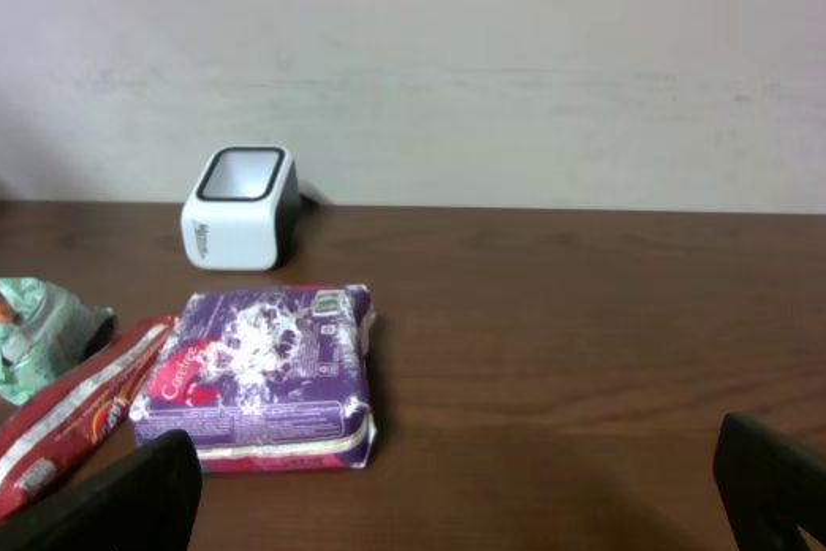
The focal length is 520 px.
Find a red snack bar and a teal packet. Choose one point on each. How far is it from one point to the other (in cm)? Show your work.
Red snack bar: pixel (59, 426), depth ≈ 29.0 cm
Teal packet: pixel (34, 347), depth ≈ 32.2 cm
Gap across the image ≈ 5.8 cm
Depth gap = 32.2 - 29.0 = 3.2 cm
Straight-line distance = sqrt(gap across the image^2 + depth gap^2) = sqrt(5.8^2 + 3.2^2) = 6.6 cm
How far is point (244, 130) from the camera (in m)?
0.57
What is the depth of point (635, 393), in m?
0.34
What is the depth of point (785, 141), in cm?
54.7
